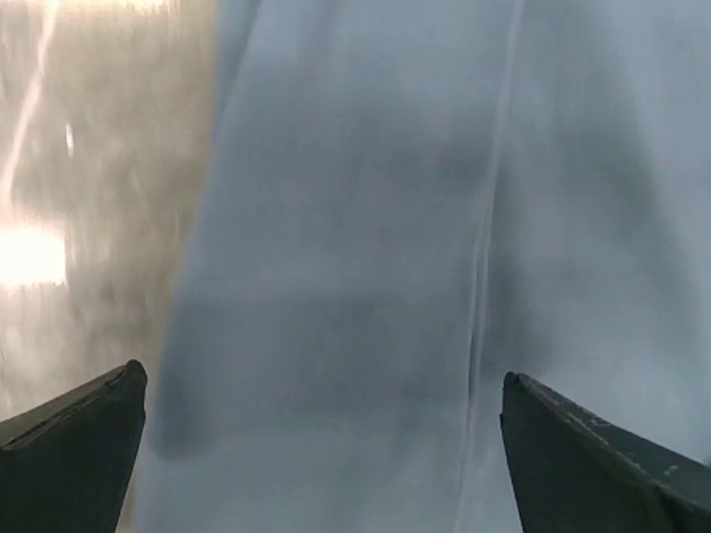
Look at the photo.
Query: Distance of the point at <27, 369> from the lens?
Result: 16.8 centimetres.
Query: Is the separation between the point at <258, 52> and the camera under 8.5 centimetres? (yes/no)
Result: No.
Query: How far apart, point to point, are the point at <564, 513> and the point at <72, 495>?
Result: 8.7 centimetres.
Query: Compare the point at <72, 495> with the point at <250, 268>: which one is closer to the camera?
Result: The point at <72, 495>.
Query: I'm trying to tell which is farther from the camera, the point at <113, 73> or the point at <634, 503>.
Result: The point at <113, 73>.
Query: Would you say the point at <564, 513> lies more than 7.7 centimetres from where the camera is? (yes/no)
Result: Yes.
Query: Measure how far the point at <27, 369> and the point at <634, 503> are from each other.
Result: 15.5 centimetres.
